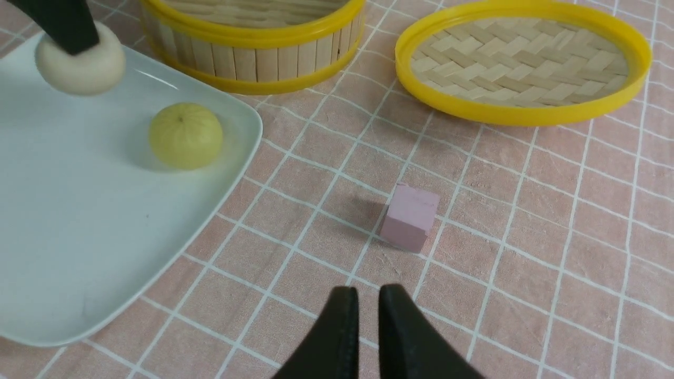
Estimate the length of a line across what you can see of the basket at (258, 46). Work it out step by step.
Actual size: about 19.9 cm
Edges: (151, 47), (357, 47)
Size in the image = 357 - 151 = 206 px
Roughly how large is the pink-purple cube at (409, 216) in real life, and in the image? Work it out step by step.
Actual size: about 4.8 cm
Edges: (399, 247), (419, 189)
Size in the image = sqrt((419 - 399)^2 + (247 - 189)^2) = 61 px
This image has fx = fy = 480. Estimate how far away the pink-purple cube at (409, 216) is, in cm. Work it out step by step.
Distance = focal length * actual size / size in the image = 480 * 4.8 / 61 = 37.8 cm
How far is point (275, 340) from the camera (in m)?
0.327
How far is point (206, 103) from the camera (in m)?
0.423
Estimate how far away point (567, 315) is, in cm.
35.9
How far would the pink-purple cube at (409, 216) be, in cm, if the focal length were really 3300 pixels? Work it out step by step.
Distance = focal length * actual size / size in the image = 3300 * 4.8 / 61 = 259.7 cm
